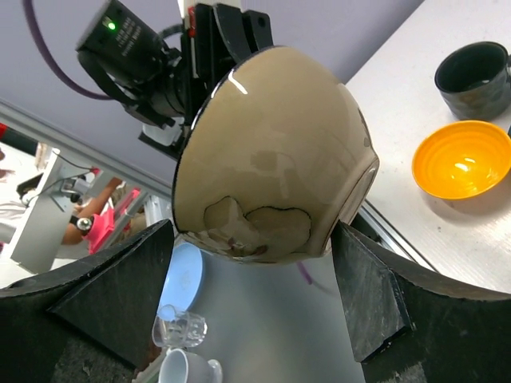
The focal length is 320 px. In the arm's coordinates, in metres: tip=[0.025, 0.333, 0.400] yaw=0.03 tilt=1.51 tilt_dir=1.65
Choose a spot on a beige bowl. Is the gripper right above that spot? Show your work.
Beige bowl: at (271, 151)
Going straight down, the gripper lands at: (471, 341)
Gap right in the image ~ 0.040 m (measured parallel to the ground, though from here the point appears left of the landing spot)
Gap up in the image ~ 0.004 m
Image right, in the arm's axes = (cos(yaw), sin(yaw)) = (cos(0.03), sin(0.03)) = (1.000, 0.030)
Image up, in the arm's axes = (-sin(yaw), cos(yaw)) = (-0.030, 1.000)
Move = gap right * image right + gap up * image up = 0.040 * (1.000, 0.030) + 0.004 * (-0.030, 1.000) = (0.040, 0.005) m
Target = tip + move = (0.025, 0.333) + (0.040, 0.005) = (0.065, 0.338) m
Length of the move = sqrt(0.040**2 + 0.005**2) = 0.040 m
Lined up (within 0.02 m)? 0.040 >= 0.02, so no
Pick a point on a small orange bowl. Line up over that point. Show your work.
Small orange bowl: at (462, 159)
Going straight down, the gripper lands at: (471, 341)
Gap right in the image ~ 0.074 m (measured parallel to the ground, though from here the point appears left of the landing spot)
Gap up in the image ~ 0.239 m
Image right, in the arm's axes = (cos(yaw), sin(yaw)) = (cos(0.03), sin(0.03)) = (1.000, 0.030)
Image up, in the arm's axes = (-sin(yaw), cos(yaw)) = (-0.030, 1.000)
Move = gap right * image right + gap up * image up = 0.074 * (1.000, 0.030) + 0.239 * (-0.030, 1.000) = (0.067, 0.241) m
Target = tip + move = (0.025, 0.333) + (0.067, 0.241) = (0.092, 0.574) m
Length of the move = sqrt(0.067**2 + 0.241**2) = 0.250 m
Lined up already (within 0.02 m)? 0.250 >= 0.02, so no
